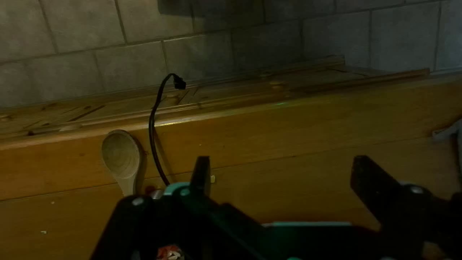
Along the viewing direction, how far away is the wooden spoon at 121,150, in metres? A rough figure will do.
0.39 metres
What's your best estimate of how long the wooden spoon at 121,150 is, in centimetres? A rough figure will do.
8 centimetres
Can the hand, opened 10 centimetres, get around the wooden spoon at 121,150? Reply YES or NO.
YES
